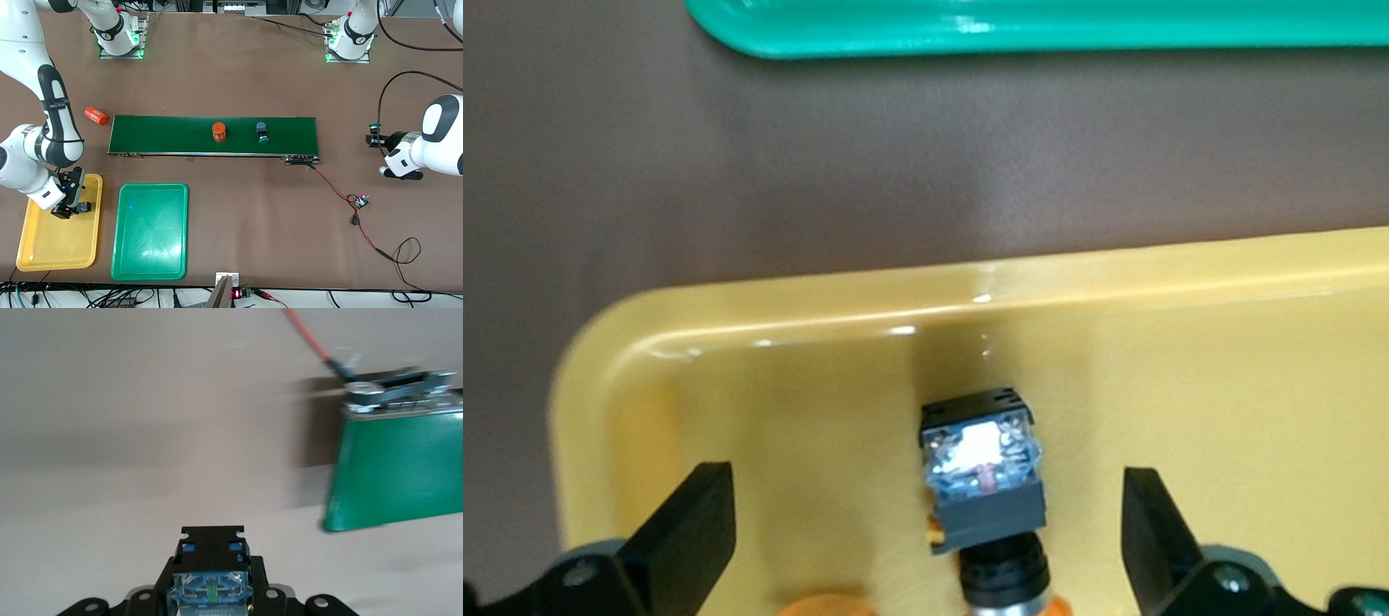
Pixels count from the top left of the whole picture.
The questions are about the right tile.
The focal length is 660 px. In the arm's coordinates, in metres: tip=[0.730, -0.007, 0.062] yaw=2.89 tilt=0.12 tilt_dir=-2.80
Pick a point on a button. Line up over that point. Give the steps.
Button: at (981, 476)
Spot straight below the gripper: (929, 431)
Gap right in the image ≈ 0.016 m
Gap up in the image ≈ -0.014 m
Image right, in the arm's axes = (cos(yaw), sin(yaw)) = (cos(2.89), sin(2.89)) = (-0.969, 0.249)
Image up, in the arm's axes = (-sin(yaw), cos(yaw)) = (-0.249, -0.969)
Move = gap right * image right + gap up * image up = 0.016 * (-0.969, 0.249) + (-0.014) * (-0.249, -0.969) = (-0.012, 0.018) m
New position = tip + move = (0.730, -0.007) + (-0.012, 0.018) = (0.718, 0.011) m
Length of the move = sqrt((-0.012)^2 + 0.018^2) = 0.022 m
Lined up before the move (within 0.02 m)? 0.022 >= 0.02, so no
